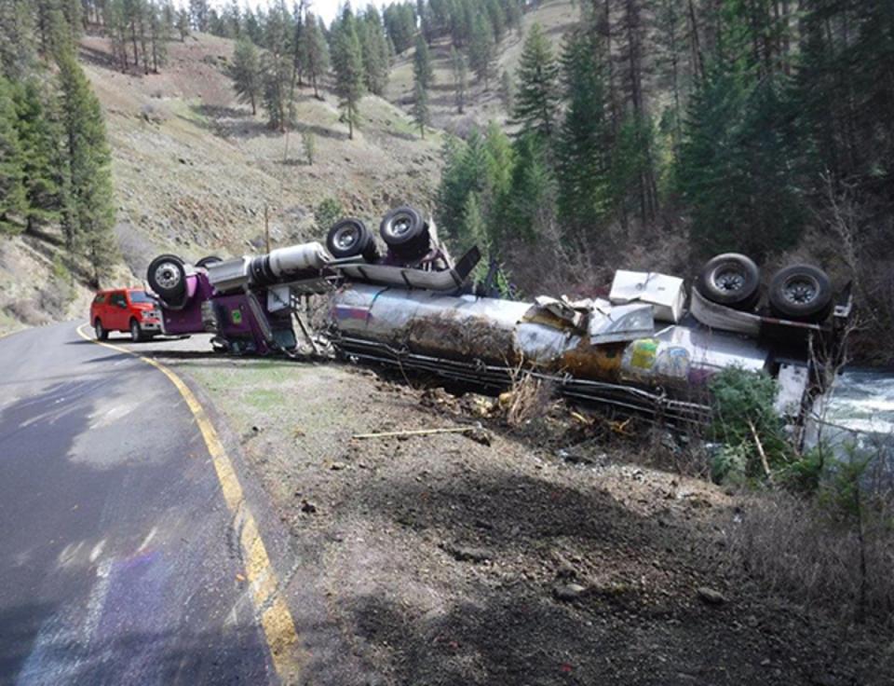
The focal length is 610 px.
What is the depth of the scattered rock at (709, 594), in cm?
346.1
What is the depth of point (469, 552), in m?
3.701
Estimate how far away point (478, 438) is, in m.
7.043
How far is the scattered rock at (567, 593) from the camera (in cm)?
334.0
